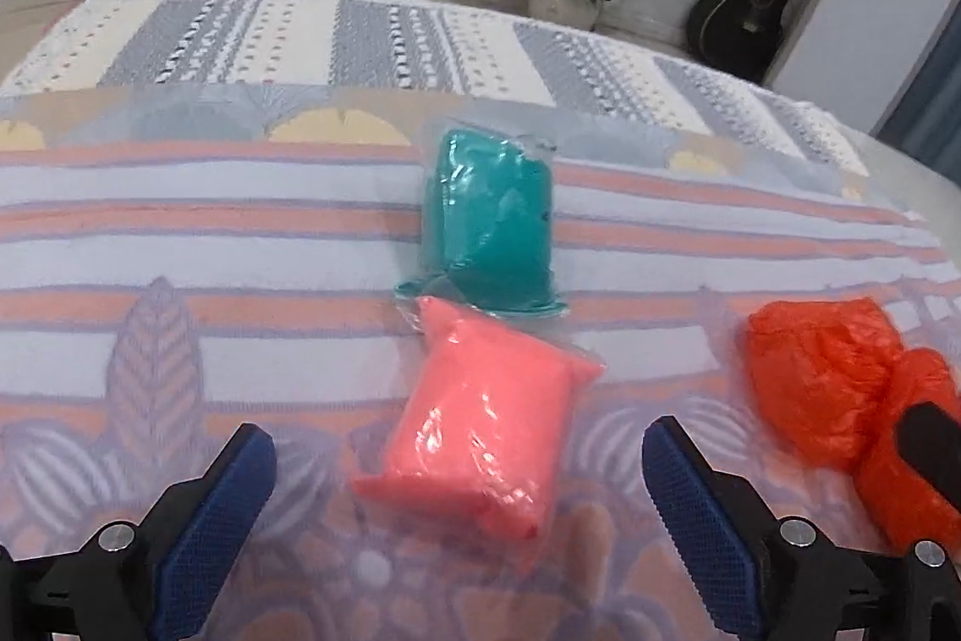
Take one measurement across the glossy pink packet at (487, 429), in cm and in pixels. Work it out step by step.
True size ≈ 3.8 cm
Endpoints: (408, 400), (560, 457)
Size in the image = √((560 − 408)² + (457 − 400)²) = 162 px
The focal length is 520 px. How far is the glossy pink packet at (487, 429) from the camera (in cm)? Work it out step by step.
Distance = focal length × true size ÷ size in the image = 520 × 3.8 ÷ 162 = 12.2 cm
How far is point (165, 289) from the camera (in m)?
0.135
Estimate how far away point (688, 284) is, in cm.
19.8
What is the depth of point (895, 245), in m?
0.289
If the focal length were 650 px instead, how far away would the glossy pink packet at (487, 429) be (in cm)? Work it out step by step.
Distance = focal length × true size ÷ size in the image = 650 × 3.8 ÷ 162 = 15.2 cm
